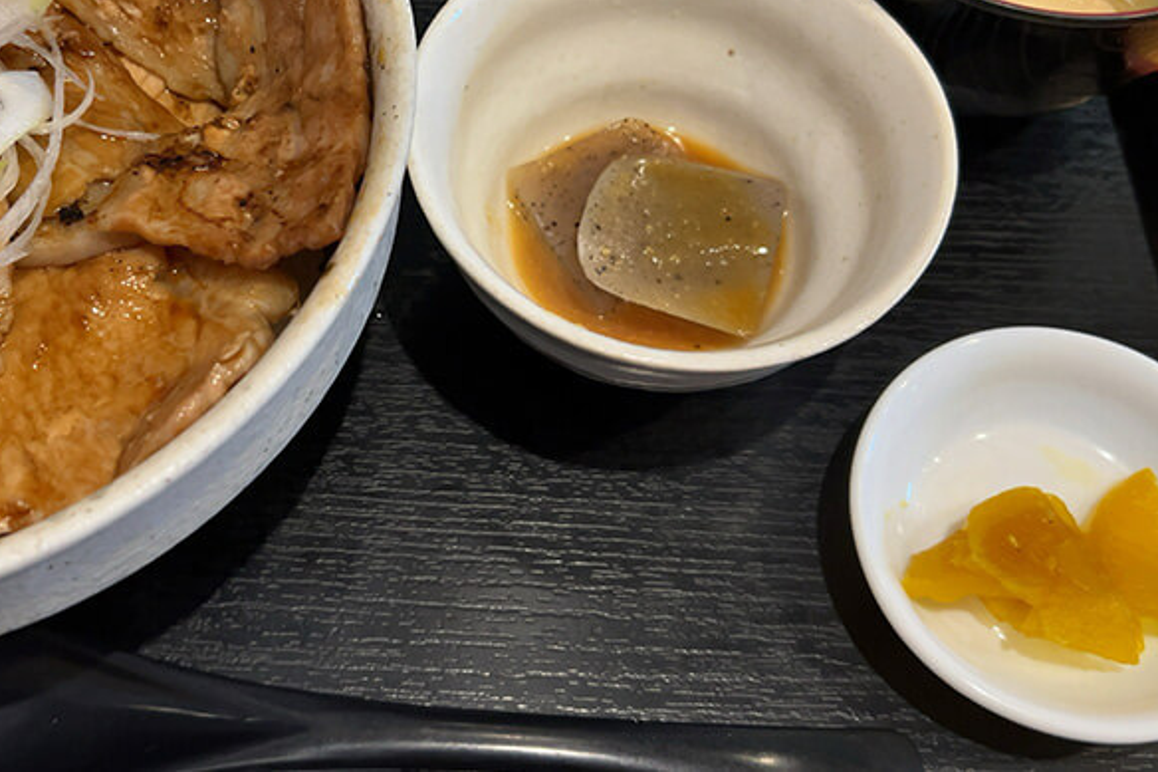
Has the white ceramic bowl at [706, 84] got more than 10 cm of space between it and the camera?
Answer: yes
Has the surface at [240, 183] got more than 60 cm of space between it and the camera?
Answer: no
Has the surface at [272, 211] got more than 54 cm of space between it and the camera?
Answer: no
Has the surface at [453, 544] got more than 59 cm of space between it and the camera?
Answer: no
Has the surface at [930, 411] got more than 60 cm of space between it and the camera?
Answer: no
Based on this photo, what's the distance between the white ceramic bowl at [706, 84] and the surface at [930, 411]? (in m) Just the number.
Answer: 0.090
